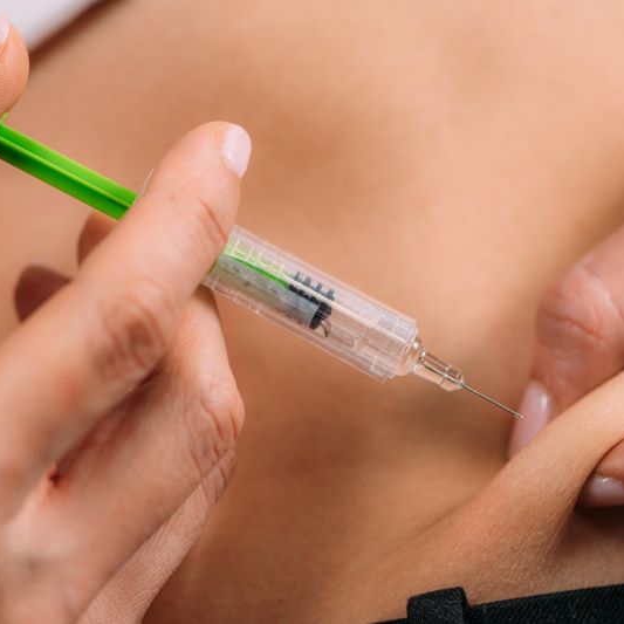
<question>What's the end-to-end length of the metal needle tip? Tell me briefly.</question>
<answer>It's about 1.2 centimeters long.</answer>
